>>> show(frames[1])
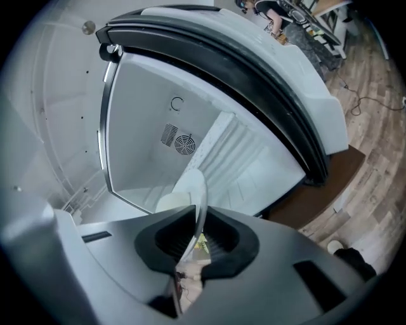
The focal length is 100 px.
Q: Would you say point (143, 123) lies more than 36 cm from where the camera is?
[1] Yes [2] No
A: 2
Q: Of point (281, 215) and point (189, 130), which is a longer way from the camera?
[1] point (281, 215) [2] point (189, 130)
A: 2
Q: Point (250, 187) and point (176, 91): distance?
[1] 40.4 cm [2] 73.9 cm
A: 1
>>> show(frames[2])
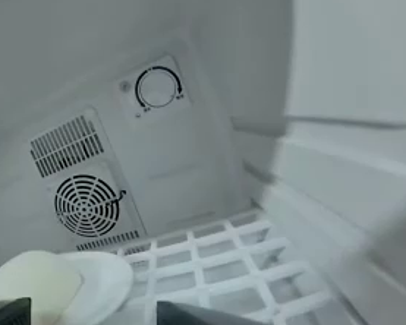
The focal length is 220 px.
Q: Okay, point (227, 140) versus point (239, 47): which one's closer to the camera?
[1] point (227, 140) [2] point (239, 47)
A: 2
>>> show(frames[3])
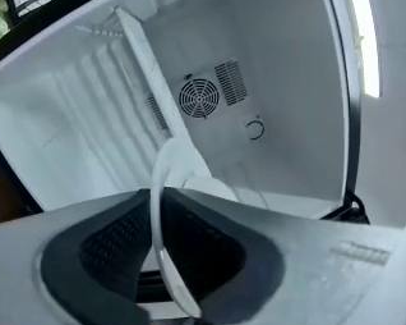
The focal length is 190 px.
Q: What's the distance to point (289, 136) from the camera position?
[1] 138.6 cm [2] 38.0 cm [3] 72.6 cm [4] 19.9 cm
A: 2
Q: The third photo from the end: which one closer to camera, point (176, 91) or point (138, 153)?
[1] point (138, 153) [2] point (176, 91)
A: 2
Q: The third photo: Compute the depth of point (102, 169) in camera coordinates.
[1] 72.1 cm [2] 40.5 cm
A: 2
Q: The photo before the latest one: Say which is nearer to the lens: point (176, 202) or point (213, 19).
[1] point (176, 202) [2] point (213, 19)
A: 2
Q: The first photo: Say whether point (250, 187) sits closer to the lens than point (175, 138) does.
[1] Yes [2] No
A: 1
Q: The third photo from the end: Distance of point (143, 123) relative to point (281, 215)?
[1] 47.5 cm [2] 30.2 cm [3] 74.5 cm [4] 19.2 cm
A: 1
